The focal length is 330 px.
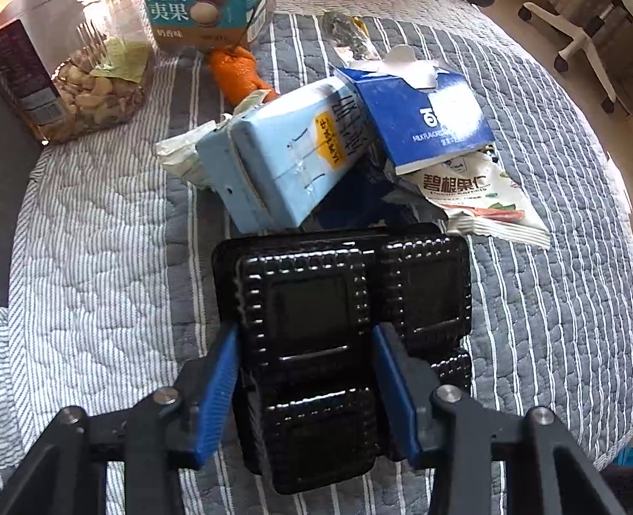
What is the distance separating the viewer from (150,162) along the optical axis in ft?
0.65

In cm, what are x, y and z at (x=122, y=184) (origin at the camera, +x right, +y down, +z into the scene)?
(-12.8, -4.8, 19.2)

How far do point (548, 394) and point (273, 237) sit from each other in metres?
0.25

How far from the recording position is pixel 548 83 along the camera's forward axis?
0.32m

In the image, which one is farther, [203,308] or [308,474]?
[203,308]

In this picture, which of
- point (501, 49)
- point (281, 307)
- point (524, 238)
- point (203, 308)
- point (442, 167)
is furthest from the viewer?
point (501, 49)

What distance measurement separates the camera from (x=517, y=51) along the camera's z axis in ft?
1.06

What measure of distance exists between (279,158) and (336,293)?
0.06m

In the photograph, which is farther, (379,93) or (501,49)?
(501,49)

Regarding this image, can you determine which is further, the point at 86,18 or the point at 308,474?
the point at 86,18

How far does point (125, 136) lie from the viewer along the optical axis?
0.20 metres

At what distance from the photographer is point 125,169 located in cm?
19.4

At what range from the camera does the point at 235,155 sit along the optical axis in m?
0.12

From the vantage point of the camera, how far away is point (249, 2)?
0.589 feet

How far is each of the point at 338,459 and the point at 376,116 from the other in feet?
0.50

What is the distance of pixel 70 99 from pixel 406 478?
342 millimetres

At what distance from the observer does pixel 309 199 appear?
0.14 meters

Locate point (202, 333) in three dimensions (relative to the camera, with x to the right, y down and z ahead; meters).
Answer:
(-0.064, 0.044, 0.179)

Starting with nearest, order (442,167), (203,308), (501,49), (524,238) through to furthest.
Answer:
(524,238), (442,167), (203,308), (501,49)

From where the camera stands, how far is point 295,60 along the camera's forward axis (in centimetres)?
23.9

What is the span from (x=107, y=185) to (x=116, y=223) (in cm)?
2.9

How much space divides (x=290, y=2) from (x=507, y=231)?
0.972 feet

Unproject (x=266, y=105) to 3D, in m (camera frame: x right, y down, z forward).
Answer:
(-0.020, -0.061, 0.123)
